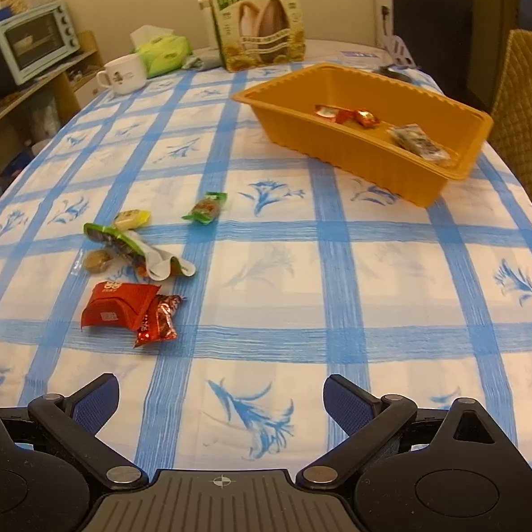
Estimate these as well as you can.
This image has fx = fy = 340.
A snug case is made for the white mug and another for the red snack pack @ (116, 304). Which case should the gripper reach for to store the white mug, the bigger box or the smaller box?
The bigger box
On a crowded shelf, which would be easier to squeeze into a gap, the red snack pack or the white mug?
The red snack pack
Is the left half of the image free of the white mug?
No
